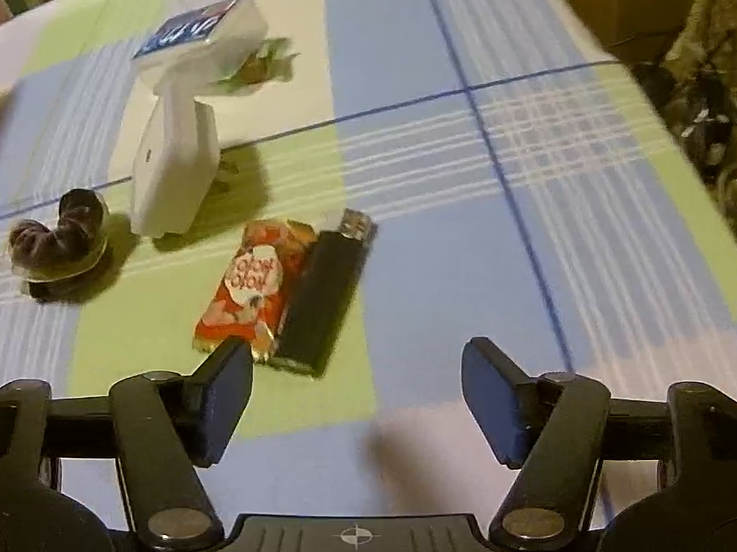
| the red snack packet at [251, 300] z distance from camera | 256 millimetres |
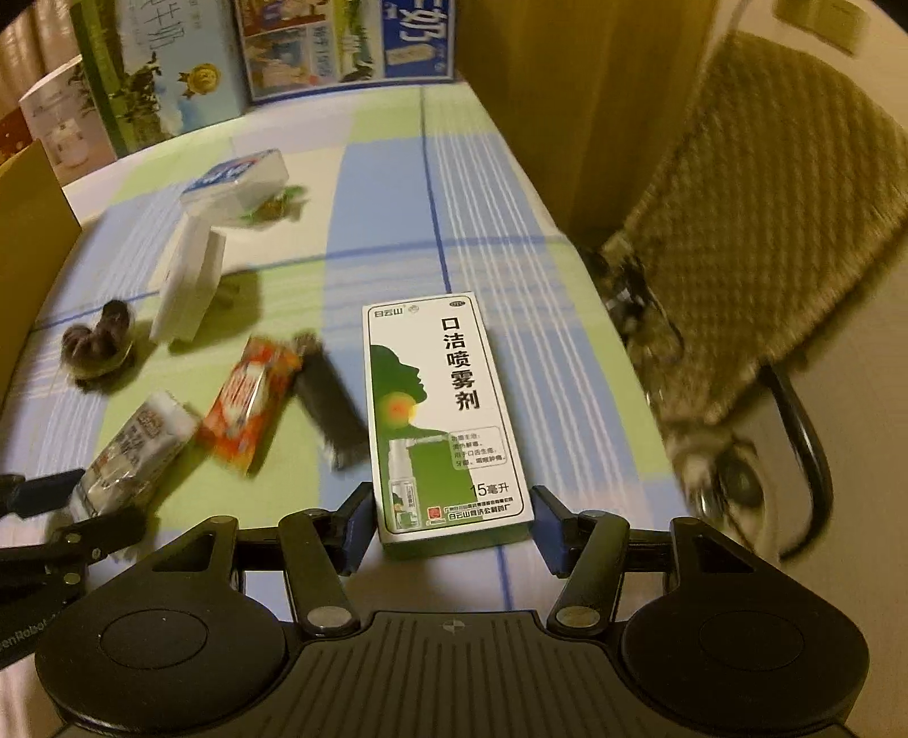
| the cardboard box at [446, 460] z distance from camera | 142 millimetres |
